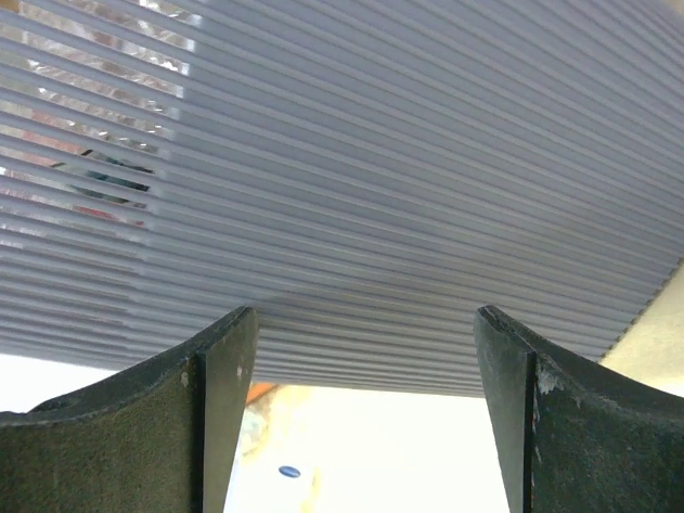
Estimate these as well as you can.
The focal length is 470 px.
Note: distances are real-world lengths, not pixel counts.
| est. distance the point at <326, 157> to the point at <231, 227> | 3 cm |
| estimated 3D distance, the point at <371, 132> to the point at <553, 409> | 9 cm |
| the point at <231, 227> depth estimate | 14 cm |
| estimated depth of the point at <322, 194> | 14 cm |
